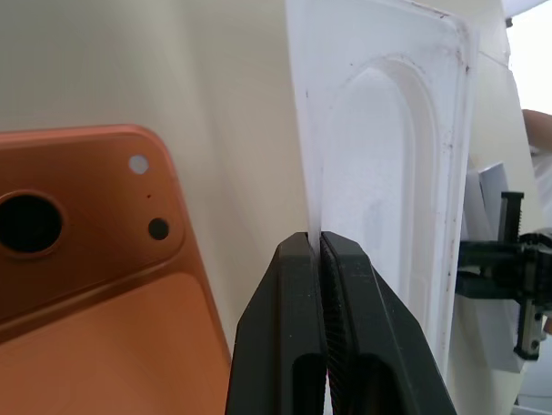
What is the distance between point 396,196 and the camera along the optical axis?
0.150m

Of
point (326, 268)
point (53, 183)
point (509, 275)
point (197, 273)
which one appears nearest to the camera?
point (326, 268)

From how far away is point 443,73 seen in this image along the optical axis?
146 mm

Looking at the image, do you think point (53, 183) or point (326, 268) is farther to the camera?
point (53, 183)

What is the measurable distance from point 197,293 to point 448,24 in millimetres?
145

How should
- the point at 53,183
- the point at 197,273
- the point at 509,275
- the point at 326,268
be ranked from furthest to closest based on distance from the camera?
the point at 509,275 → the point at 197,273 → the point at 53,183 → the point at 326,268

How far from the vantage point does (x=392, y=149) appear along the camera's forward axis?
144mm

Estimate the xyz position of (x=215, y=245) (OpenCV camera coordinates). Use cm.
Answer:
(-2.3, 1.5, 13.9)

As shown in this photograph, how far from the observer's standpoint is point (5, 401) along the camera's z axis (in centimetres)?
8.6

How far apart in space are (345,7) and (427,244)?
104 millimetres

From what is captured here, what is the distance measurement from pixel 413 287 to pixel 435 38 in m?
0.106

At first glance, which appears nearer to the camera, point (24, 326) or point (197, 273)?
point (24, 326)

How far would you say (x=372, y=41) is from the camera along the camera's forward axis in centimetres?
12.4

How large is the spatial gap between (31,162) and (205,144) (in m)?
0.061

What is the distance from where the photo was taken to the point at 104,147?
11.0cm

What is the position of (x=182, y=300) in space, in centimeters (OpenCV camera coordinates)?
(-3.2, 3.2, 12.1)

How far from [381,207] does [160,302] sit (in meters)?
0.091

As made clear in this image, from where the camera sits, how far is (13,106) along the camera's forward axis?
0.326 feet

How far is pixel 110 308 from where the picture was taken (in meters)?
0.109

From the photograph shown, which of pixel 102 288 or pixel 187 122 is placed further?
pixel 187 122

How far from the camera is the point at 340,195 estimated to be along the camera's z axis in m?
0.133

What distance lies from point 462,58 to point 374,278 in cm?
12.6

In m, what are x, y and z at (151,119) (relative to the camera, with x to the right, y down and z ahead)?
(-0.044, -0.031, 0.128)
